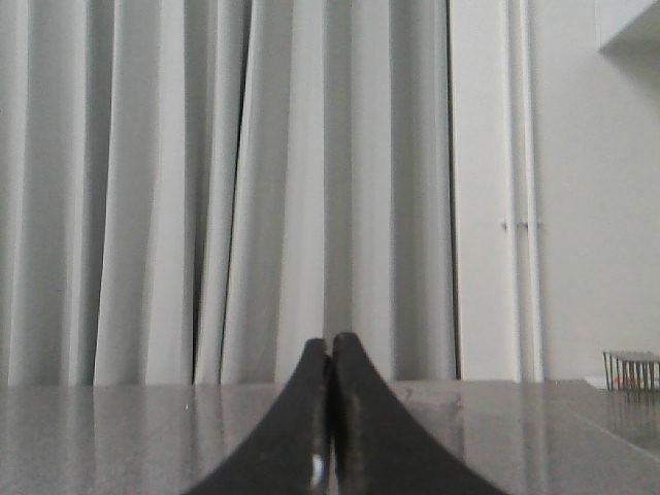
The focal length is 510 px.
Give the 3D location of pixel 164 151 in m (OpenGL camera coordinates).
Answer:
(-0.359, 0.187, -1.129)

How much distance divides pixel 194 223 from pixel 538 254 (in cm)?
74.8

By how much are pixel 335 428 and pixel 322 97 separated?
1084 mm

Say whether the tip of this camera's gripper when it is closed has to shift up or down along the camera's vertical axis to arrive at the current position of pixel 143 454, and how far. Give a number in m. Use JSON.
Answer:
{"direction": "down", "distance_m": 0.251}

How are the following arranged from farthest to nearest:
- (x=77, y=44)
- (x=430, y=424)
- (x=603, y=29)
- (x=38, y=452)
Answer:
1. (x=77, y=44)
2. (x=603, y=29)
3. (x=430, y=424)
4. (x=38, y=452)

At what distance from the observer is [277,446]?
72 millimetres

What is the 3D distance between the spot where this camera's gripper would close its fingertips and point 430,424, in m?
0.749

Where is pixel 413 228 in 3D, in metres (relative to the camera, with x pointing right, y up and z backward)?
(0.194, 0.016, -1.141)

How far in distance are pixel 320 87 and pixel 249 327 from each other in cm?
55.2

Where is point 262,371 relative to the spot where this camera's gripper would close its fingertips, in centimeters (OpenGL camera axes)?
(-14.7, -27.3, -102.2)

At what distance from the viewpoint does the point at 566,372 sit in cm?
108.2

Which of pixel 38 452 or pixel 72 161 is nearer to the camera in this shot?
pixel 38 452

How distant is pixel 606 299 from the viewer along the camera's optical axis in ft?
3.563

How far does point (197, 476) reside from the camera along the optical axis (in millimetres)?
587

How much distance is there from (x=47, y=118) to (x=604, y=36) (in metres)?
1.217

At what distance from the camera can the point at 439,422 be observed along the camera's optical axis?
0.809m

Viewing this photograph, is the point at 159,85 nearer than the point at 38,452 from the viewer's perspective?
No

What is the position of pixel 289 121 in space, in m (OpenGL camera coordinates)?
(-0.085, 0.259, -1.153)

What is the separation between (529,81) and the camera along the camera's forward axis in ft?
3.580

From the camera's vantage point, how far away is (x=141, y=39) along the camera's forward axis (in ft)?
3.756

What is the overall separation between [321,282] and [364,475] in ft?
3.438

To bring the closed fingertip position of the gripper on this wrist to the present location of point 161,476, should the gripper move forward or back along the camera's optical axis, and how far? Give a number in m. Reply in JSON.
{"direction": "forward", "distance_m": 0.470}

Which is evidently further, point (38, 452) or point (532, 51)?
point (532, 51)

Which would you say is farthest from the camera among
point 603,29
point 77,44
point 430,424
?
point 77,44

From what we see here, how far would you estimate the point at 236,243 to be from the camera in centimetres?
110.8

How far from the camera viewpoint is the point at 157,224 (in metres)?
1.125

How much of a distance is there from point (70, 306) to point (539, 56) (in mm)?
1153
